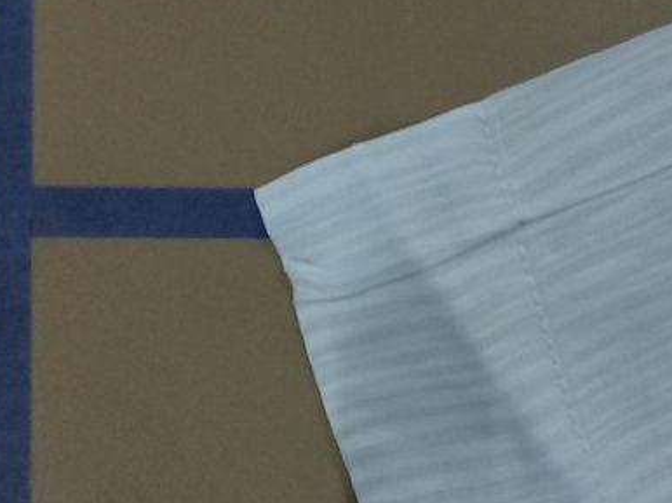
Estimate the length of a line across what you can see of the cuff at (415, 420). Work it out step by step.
Physical size ≈ 4.5 cm
Edge pixels: (339, 445), (555, 376)
Apparent size = √((555 − 339)² + (445 − 376)²) = 227 px
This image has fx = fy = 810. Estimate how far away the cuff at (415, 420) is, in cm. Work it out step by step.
Depth = focal length × physical size / apparent size = 810 × 4.5 / 227 = 16.1 cm
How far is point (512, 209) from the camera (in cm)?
16.1
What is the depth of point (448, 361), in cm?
16.0
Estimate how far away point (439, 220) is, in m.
0.159
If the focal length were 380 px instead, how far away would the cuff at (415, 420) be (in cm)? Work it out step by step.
Depth = focal length × physical size / apparent size = 380 × 4.5 / 227 = 7.5 cm
